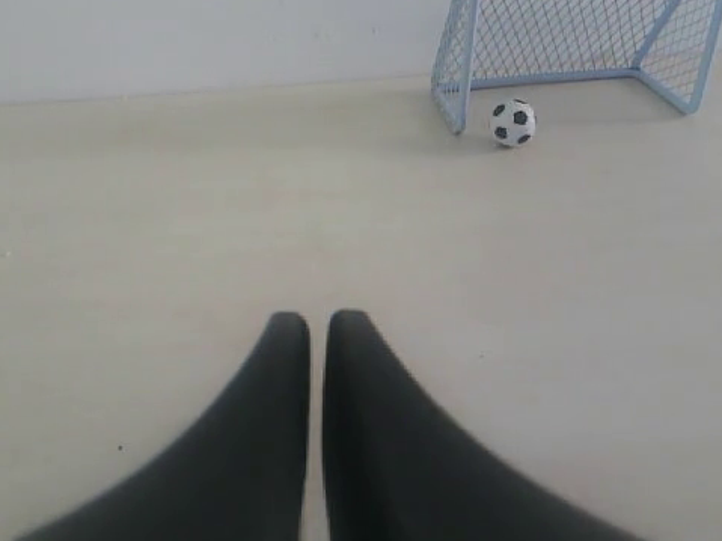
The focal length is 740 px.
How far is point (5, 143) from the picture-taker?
608mm

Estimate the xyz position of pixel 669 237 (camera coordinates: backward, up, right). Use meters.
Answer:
(-0.479, 0.022, 0.193)

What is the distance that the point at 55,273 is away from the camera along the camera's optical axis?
0.464m

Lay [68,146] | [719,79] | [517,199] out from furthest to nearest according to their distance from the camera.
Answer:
[719,79] > [68,146] > [517,199]

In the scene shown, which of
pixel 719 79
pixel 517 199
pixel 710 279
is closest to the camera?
pixel 710 279

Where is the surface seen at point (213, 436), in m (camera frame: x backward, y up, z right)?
(-0.079, -0.017, -0.015)

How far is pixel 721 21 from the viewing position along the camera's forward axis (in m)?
0.644

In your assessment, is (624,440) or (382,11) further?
(382,11)

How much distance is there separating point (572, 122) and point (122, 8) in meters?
0.399

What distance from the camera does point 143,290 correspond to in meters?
0.450

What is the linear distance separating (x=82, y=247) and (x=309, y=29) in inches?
12.15

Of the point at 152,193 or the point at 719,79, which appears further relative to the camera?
the point at 719,79

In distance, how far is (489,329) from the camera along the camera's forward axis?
0.414 m

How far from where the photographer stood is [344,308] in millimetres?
440

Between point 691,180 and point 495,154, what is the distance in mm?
135

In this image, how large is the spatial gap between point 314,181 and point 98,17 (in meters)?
0.267

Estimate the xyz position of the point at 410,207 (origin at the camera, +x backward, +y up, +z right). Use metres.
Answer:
(-0.512, 0.044, 0.034)

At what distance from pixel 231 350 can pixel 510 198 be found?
0.226m

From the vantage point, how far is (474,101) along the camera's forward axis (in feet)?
2.124

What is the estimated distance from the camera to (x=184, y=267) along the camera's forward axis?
0.467 meters

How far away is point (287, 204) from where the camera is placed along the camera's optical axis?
522 millimetres

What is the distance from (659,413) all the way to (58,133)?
50.9 centimetres

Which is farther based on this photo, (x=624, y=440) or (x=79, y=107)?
(x=79, y=107)
